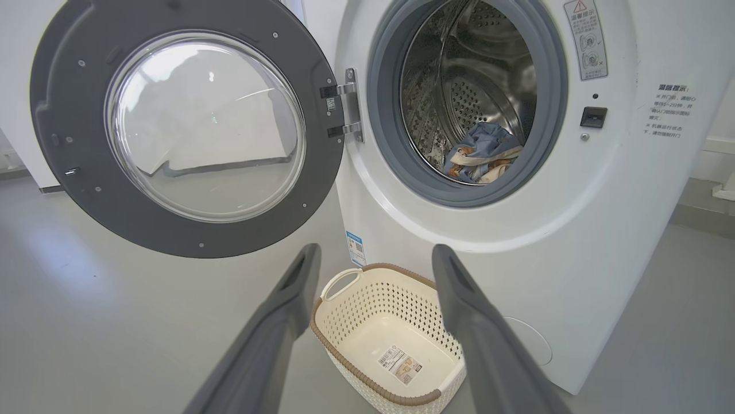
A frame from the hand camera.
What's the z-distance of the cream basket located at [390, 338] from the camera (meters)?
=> roughly 0.576 meters
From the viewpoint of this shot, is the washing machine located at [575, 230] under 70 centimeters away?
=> yes
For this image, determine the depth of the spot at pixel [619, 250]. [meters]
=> roughly 0.302 meters
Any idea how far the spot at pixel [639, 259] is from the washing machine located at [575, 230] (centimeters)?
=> roughly 6.6 centimeters
